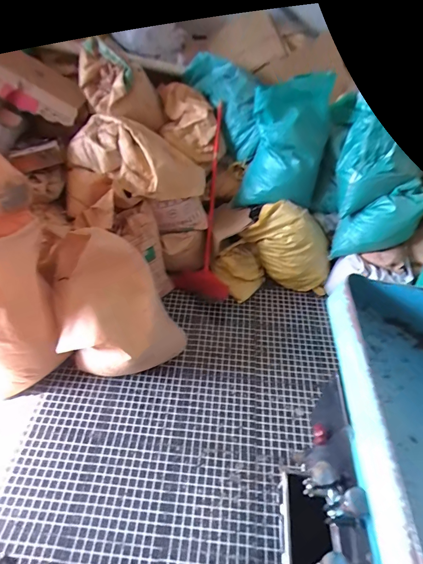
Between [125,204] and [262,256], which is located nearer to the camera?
[125,204]

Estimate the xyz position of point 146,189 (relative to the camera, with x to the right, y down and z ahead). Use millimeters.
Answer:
(-292, -419, 1459)

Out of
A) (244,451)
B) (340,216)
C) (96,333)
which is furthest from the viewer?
(340,216)

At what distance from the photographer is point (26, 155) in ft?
4.50

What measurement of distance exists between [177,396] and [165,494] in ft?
1.15

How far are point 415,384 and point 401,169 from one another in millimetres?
1222

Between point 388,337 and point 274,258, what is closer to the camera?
point 388,337

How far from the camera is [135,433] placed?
1.26m

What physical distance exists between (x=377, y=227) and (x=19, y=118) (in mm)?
1644

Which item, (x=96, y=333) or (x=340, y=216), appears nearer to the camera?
(x=96, y=333)

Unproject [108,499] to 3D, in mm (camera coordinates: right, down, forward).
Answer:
(-352, 743, 1107)

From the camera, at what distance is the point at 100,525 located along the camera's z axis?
3.457ft

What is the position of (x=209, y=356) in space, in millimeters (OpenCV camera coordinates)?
(-7, 345, 1501)

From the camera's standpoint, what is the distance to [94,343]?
1081 mm

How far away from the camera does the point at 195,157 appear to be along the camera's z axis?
65.41 inches

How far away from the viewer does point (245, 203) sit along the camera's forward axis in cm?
162.1

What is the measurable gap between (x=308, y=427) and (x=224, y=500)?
41.9 cm

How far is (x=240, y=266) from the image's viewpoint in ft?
5.68

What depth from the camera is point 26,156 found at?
1.37 metres

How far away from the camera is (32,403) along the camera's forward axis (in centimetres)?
132.8

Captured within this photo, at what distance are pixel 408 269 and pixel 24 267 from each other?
5.358ft

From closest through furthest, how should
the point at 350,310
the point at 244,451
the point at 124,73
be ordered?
the point at 350,310 < the point at 244,451 < the point at 124,73

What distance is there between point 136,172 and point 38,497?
126.7cm
